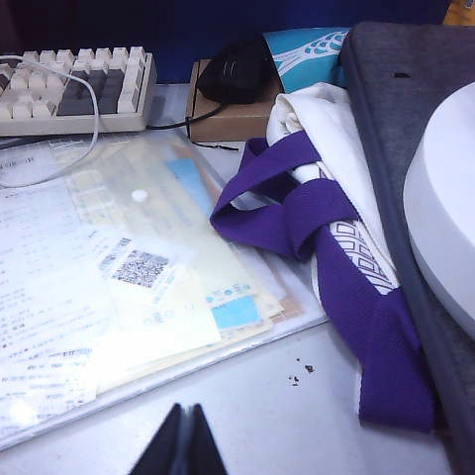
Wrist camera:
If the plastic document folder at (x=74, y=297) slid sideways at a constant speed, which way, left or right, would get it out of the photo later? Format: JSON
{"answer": "right"}
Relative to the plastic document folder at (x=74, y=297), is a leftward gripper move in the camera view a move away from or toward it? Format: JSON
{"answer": "toward"}
